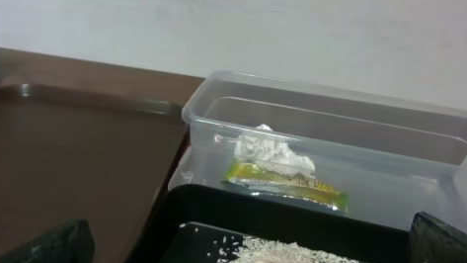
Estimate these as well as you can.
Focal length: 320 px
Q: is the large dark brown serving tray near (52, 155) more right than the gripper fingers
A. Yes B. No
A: B. No
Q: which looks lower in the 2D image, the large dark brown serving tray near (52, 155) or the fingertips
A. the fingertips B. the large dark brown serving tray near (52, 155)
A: A. the fingertips
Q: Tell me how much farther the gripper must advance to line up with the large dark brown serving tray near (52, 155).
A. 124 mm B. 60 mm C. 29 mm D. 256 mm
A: D. 256 mm
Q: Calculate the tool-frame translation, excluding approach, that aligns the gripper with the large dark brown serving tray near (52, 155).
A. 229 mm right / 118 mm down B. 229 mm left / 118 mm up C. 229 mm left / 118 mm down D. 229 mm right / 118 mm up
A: C. 229 mm left / 118 mm down
